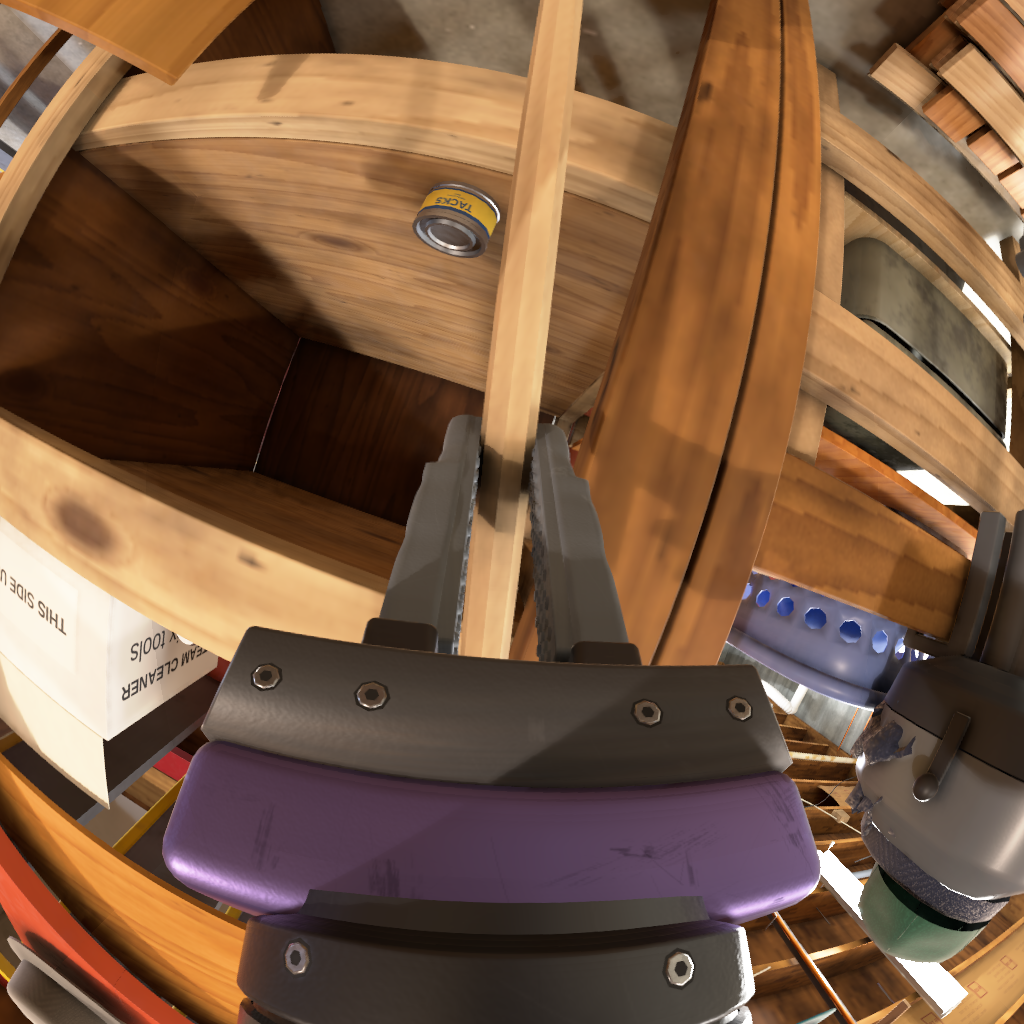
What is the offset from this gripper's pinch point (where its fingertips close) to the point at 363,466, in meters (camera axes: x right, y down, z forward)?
(-0.384, -0.093, 1.003)

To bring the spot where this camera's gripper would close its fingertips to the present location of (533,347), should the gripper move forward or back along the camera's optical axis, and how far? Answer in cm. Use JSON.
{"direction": "back", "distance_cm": 2.8}

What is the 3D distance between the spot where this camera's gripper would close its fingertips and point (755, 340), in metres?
0.180

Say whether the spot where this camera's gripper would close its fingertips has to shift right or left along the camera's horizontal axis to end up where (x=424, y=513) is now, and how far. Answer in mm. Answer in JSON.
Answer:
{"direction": "left", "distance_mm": 18}

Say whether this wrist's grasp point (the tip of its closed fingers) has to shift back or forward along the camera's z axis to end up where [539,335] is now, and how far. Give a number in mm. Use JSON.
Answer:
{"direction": "back", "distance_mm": 28}

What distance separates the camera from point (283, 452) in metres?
1.154

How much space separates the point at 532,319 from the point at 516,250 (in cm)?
2.4

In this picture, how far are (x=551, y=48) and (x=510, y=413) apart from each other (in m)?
0.145

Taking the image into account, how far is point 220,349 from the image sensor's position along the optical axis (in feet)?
2.650

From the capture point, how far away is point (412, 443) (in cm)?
117.3

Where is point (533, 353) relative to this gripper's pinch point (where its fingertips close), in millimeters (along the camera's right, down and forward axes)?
(9, -23, -28)

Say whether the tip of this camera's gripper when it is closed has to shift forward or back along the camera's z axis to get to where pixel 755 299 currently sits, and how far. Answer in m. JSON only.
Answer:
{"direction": "forward", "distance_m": 0.069}

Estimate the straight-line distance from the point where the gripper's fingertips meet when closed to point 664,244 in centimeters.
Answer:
17.1

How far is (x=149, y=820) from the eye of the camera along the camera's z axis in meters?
0.649

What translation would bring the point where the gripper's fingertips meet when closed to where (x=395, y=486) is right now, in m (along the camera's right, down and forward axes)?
(-0.298, -0.040, 1.009)

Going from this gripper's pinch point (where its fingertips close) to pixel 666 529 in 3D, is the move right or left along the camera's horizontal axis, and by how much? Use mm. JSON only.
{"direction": "right", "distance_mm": 84}

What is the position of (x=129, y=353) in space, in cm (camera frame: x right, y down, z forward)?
(-62.4, -25.9, 55.0)

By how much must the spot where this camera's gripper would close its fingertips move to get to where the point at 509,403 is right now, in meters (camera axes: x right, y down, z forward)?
(0.002, -0.007, -0.026)

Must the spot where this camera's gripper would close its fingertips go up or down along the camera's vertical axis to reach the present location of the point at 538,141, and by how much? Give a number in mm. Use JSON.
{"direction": "up", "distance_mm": 98}
